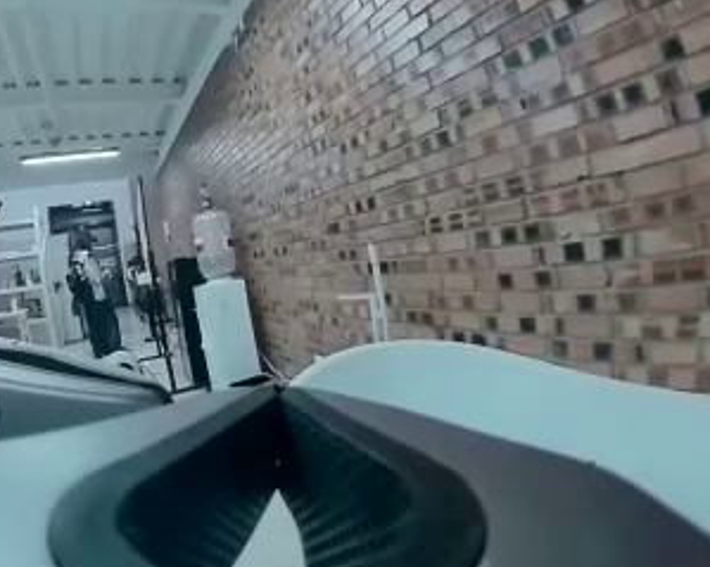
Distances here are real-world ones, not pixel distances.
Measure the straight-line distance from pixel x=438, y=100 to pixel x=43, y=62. 325.6 cm
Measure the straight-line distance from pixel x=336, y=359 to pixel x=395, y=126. 75.3 cm
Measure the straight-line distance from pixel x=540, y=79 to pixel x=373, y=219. 72.2 cm
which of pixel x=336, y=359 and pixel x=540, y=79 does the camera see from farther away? Pixel x=336, y=359
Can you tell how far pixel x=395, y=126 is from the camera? 112.2 cm
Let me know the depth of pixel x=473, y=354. 103.6 cm
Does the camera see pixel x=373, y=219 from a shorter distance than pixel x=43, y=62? Yes
